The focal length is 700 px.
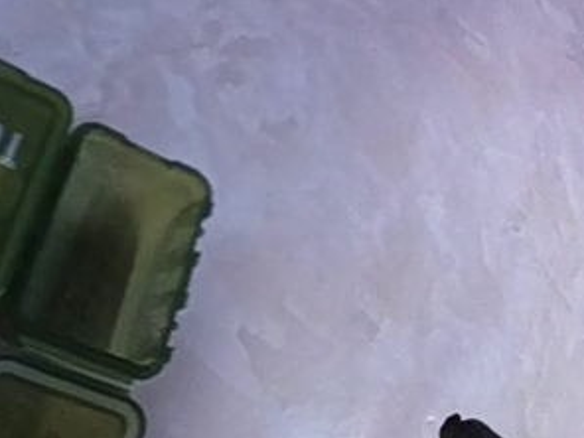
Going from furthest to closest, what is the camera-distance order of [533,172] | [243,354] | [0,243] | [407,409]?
[533,172] → [407,409] → [243,354] → [0,243]

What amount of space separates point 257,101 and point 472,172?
7.9 cm

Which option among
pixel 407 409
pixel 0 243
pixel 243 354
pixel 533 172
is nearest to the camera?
pixel 0 243

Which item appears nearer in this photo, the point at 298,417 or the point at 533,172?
the point at 298,417

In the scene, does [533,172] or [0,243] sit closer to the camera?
[0,243]

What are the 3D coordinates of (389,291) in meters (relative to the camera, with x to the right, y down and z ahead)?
(0.025, 0.018, 0.176)

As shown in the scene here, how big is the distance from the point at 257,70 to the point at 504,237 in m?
0.095

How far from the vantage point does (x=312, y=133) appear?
177 mm

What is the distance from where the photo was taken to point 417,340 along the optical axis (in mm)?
177

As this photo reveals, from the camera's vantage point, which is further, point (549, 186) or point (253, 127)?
point (549, 186)

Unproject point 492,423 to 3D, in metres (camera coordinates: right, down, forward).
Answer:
(0.057, 0.057, 0.186)

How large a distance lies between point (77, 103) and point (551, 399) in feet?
0.537

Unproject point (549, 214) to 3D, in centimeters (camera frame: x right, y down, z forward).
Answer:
(9.0, 0.0, 23.2)

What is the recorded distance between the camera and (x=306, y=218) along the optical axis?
168 mm

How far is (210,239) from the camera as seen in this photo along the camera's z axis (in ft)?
0.491

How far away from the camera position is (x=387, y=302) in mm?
175

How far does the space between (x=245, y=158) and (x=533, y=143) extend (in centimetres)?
12.6

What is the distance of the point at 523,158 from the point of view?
0.233 metres

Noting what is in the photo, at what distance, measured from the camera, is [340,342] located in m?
0.163

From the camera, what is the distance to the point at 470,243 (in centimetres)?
20.1

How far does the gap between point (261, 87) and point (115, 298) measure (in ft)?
0.259

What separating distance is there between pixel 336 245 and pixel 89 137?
0.246ft

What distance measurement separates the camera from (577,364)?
218 millimetres
